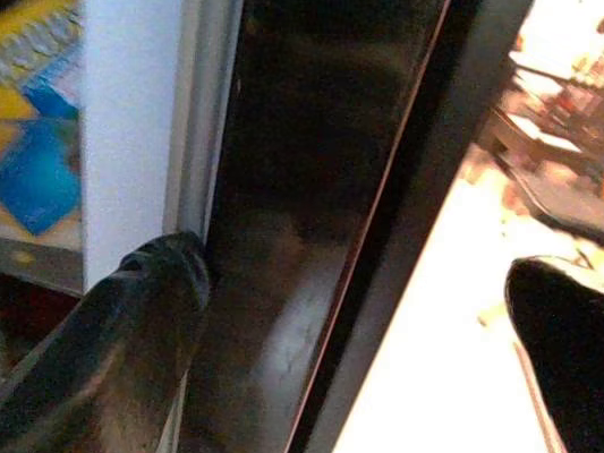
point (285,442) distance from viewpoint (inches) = 5.8
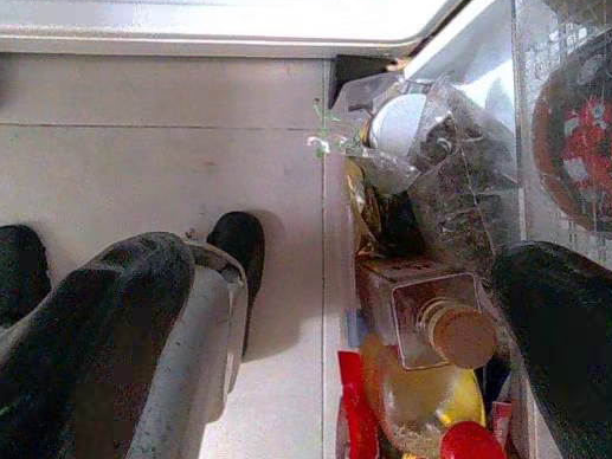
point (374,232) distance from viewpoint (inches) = 15.9
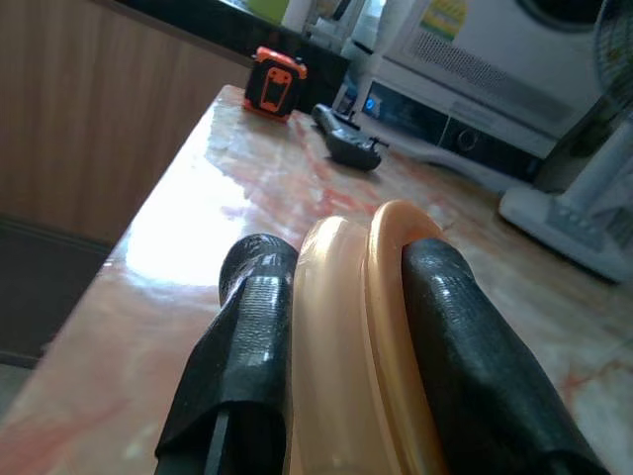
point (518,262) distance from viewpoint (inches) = 21.9
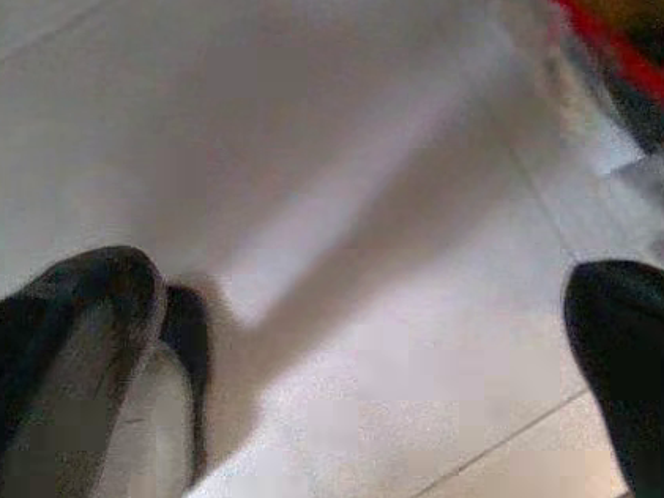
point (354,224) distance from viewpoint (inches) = 25.0
